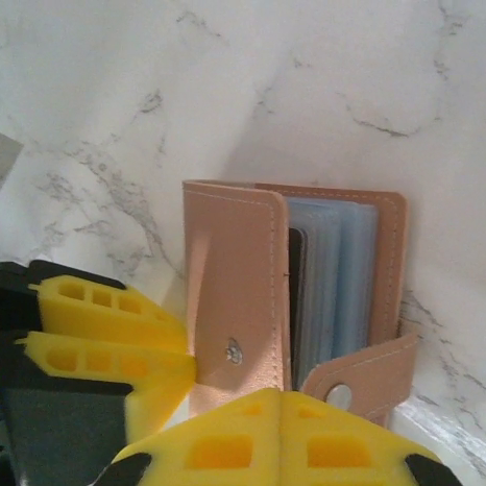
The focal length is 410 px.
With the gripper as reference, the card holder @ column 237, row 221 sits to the left.
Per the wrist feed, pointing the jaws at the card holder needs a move up.
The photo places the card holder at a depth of 4 in.
